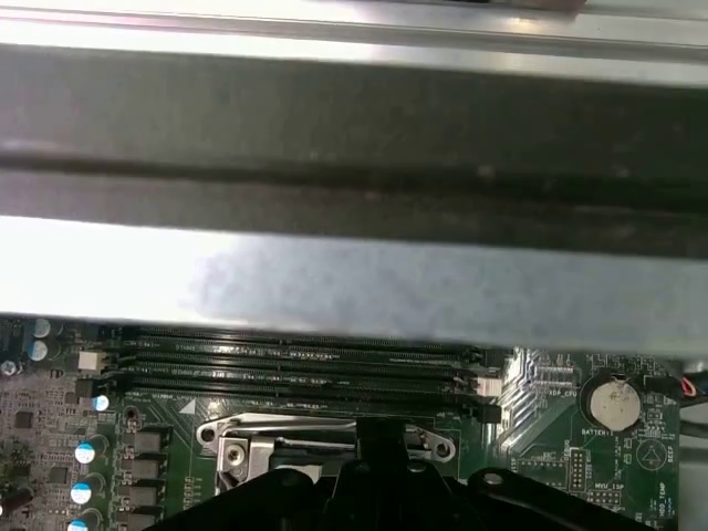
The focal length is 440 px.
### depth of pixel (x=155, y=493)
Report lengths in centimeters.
16.7 cm.

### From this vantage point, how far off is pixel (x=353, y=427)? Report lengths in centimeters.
17.2 cm.

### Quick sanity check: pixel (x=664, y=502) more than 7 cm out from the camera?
Yes.

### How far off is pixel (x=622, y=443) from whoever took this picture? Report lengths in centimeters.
17.5 cm.

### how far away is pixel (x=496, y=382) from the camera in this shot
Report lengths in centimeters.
16.0 cm.

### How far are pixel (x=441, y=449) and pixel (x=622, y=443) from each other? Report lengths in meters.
0.073 m.

